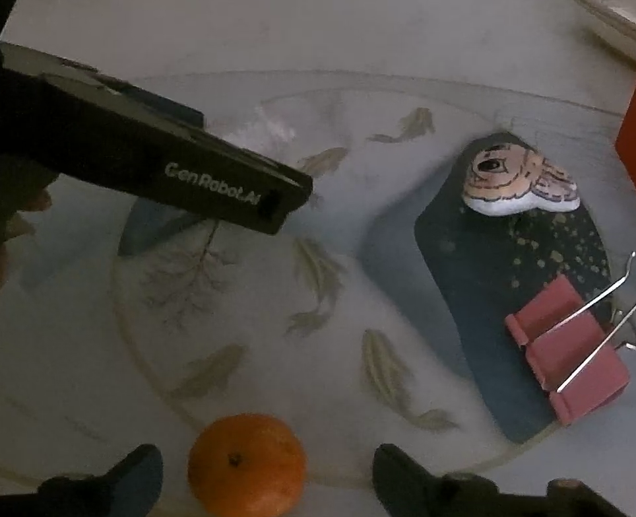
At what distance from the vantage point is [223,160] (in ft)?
0.458

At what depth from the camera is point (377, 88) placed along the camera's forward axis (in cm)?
31.8

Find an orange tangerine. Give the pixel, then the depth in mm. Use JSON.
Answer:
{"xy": [246, 468], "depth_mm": 134}

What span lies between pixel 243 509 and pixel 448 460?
0.248 feet

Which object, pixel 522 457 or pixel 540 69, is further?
pixel 540 69

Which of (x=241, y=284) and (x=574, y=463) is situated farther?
(x=241, y=284)

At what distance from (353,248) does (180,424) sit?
10.9 centimetres

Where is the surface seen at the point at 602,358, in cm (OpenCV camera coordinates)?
(10.8, 3.3, 16.0)

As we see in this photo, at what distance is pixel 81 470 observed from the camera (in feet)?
0.520

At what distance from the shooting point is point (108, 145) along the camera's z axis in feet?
0.404

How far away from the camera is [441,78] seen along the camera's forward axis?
328 millimetres

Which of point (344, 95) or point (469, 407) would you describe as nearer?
point (469, 407)

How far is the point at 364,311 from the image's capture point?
0.203 meters

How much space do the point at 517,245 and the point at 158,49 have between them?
0.327 m

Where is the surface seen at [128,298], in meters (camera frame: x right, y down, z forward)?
(-0.086, 0.017, 0.211)

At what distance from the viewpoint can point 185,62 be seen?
35.9cm

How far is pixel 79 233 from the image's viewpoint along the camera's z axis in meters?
0.240

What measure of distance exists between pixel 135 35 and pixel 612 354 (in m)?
0.449
